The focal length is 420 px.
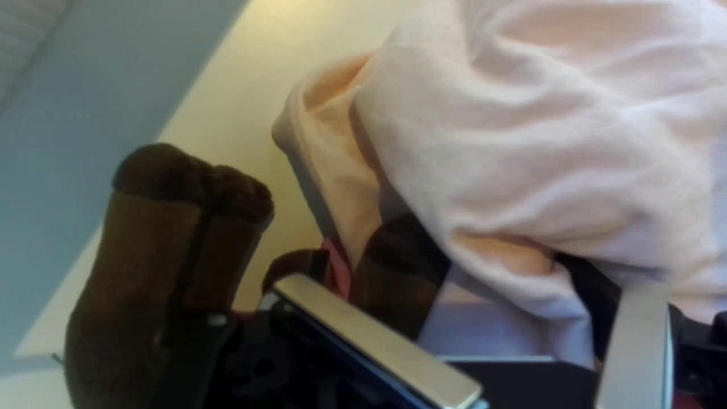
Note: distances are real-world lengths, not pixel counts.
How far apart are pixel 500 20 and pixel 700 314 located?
10.3 cm

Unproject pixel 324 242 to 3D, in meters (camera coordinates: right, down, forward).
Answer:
(-0.018, 0.015, 0.176)

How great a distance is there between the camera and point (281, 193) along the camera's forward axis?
179 millimetres

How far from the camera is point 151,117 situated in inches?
6.53

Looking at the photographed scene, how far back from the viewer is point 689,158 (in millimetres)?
115

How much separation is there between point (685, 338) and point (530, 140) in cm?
5.9

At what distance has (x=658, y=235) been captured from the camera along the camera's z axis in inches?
4.47

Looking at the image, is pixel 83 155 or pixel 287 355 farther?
pixel 83 155

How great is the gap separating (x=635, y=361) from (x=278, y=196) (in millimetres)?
136

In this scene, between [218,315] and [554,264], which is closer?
[218,315]

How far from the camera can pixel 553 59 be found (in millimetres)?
118

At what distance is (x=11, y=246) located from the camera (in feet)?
0.541

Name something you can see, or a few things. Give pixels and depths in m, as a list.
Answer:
- dark brown plush toy [147,255]: 0.109 m

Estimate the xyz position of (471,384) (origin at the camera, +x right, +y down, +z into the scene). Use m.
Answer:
(0.019, 0.032, 0.074)

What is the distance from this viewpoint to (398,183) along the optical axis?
4.94 inches

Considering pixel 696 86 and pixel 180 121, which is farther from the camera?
pixel 180 121

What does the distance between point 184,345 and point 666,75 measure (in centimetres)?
14.5

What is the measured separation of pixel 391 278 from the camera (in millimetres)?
128
